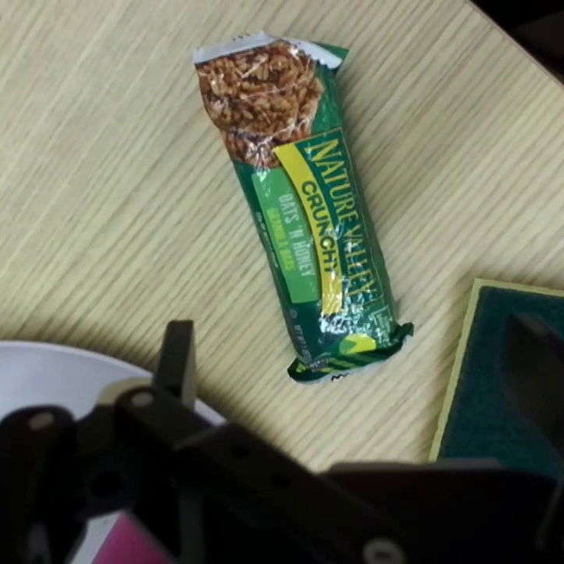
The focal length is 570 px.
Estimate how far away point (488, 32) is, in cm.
21.4
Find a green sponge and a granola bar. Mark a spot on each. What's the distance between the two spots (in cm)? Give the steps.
Green sponge: pixel (479, 377), depth ≈ 22.9 cm
Granola bar: pixel (312, 212), depth ≈ 20.9 cm
Difference in the image plane ≈ 9.4 cm
Depth difference = 22.9 - 20.9 = 2.0 cm
Distance = sqrt(difference in the image plane^2 + depth difference^2) = sqrt(9.4^2 + 2.0^2) = 9.6 cm
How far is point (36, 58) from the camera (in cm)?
23.1
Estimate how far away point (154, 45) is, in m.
0.225
